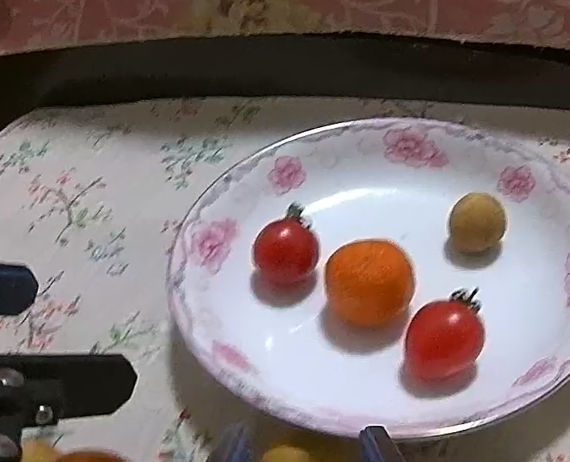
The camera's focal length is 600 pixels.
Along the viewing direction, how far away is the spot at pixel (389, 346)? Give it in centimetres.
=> 22.6 centimetres
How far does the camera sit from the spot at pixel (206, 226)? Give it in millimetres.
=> 261 millimetres
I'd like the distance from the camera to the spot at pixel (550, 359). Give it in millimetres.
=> 192 millimetres
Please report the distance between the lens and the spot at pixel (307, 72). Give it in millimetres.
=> 366 millimetres
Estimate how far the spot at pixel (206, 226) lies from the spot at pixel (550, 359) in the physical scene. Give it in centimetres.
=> 15.0 centimetres
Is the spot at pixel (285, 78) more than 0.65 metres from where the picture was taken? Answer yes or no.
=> no
